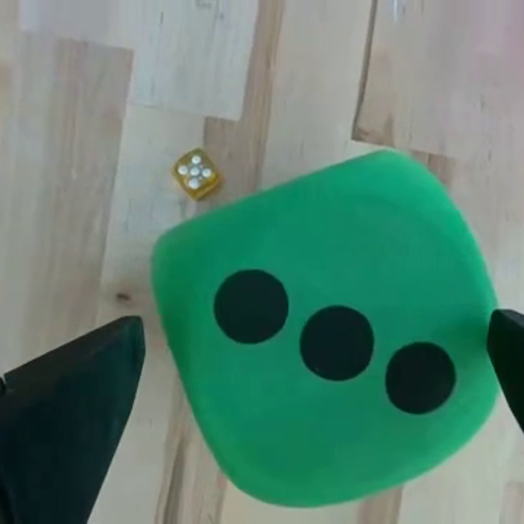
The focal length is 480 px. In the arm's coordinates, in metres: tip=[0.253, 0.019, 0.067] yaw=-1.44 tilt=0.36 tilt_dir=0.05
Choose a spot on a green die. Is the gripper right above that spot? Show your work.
Green die: at (325, 297)
Spot straight below the gripper: (330, 340)
Error right in the picture ≈ -0.002 m
Error up in the picture ≈ 0.010 m
Picture right, in the arm's axes = (cos(yaw), sin(yaw)) = (cos(-1.44), sin(-1.44)) = (0.130, -0.991)
Picture up, in the arm's axes = (-sin(yaw), cos(yaw)) = (0.991, 0.130)
Move = error right × picture right + error up × picture up = -0.002 × (0.130, -0.991) + 0.010 × (0.991, 0.130) = (0.010, 0.003) m
New position = tip + move = (0.253, 0.019) + (0.010, 0.003) = (0.263, 0.022) m
Length of the move = √(0.010² + 0.003²) = 0.010 m
Lined up (within 0.02 m)? 0.010 < 0.02, so yes
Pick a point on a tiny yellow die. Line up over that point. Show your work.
Tiny yellow die: at (195, 173)
Spot straight below the gripper: (330, 340)
Error right in the picture ≈ -0.040 m
Error up in the picture ≈ 0.050 m
Picture right, in the arm's axes = (cos(yaw), sin(yaw)) = (cos(-1.44), sin(-1.44)) = (0.130, -0.991)
Picture up, in the arm's axes = (-sin(yaw), cos(yaw)) = (0.991, 0.130)
Move = error right × picture right + error up × picture up = -0.040 × (0.130, -0.991) + 0.050 × (0.991, 0.130) = (0.044, 0.046) m
New position = tip + move = (0.253, 0.019) + (0.044, 0.046) = (0.297, 0.065) m
Length of the move = √(0.044² + 0.046²) = 0.064 m
Lined up to begin with (within 0.02 m)? 0.064 ≥ 0.02, so no
